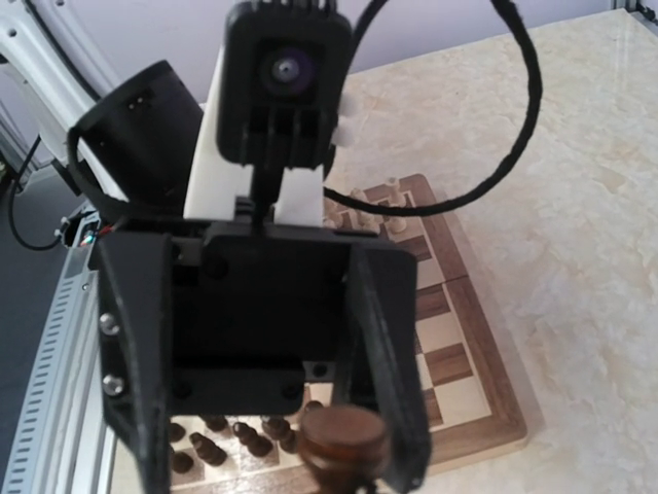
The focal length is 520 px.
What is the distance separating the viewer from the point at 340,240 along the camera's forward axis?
0.18 metres

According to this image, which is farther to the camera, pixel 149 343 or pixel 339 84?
pixel 339 84

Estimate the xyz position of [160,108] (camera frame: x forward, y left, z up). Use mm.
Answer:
(226, 73, 62)

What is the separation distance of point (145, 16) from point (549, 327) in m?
0.66

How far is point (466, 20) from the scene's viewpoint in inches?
29.42

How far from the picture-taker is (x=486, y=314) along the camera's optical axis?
427 mm

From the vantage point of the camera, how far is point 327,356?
0.19 metres

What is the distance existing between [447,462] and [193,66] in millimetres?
662

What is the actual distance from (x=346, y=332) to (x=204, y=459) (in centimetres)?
24.7

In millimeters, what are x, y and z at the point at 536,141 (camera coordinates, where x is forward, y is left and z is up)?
(546, -232, 116)

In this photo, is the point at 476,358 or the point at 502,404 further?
the point at 476,358

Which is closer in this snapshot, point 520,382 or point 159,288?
point 159,288

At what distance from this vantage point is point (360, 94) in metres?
0.70

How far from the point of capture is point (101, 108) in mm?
216

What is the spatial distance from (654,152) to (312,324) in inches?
18.75

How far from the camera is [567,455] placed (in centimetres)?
33.4

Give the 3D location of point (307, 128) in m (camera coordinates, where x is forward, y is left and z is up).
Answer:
(0.161, 0.005, 0.037)

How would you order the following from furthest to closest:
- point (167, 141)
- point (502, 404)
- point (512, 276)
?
point (512, 276) → point (502, 404) → point (167, 141)

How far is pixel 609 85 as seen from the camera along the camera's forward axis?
574 millimetres

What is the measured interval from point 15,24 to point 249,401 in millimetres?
263

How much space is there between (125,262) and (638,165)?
0.51 m

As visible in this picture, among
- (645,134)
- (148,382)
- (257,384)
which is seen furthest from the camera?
(645,134)

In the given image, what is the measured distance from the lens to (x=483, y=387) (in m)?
0.36
